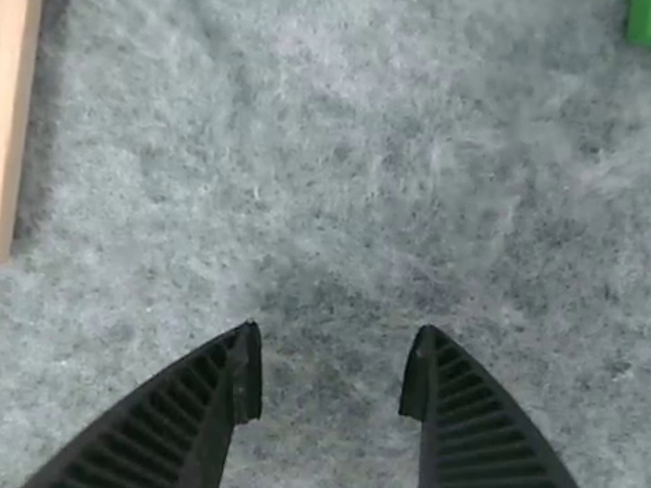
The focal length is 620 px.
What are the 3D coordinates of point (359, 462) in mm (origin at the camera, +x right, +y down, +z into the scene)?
(8, 50, 143)

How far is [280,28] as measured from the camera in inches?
5.28

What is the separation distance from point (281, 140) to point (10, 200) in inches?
2.26

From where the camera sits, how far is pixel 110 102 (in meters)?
0.129

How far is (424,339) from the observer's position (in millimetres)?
125

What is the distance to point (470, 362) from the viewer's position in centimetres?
11.8

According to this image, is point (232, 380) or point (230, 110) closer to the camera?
point (232, 380)

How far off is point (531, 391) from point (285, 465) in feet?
0.196

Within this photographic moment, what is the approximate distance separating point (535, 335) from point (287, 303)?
0.192ft

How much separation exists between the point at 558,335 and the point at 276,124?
82mm

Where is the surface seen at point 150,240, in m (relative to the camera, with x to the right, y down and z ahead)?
(-0.038, -0.001, 0.132)

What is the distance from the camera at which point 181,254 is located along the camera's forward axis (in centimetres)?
13.3

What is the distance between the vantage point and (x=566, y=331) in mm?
151

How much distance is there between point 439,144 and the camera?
0.142 m

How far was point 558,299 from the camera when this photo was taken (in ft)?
0.491

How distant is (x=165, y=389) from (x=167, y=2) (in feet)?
0.263

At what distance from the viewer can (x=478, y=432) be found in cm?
10.3

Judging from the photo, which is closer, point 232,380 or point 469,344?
point 232,380

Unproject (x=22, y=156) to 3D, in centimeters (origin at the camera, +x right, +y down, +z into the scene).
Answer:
(-6.3, -1.8, 12.7)
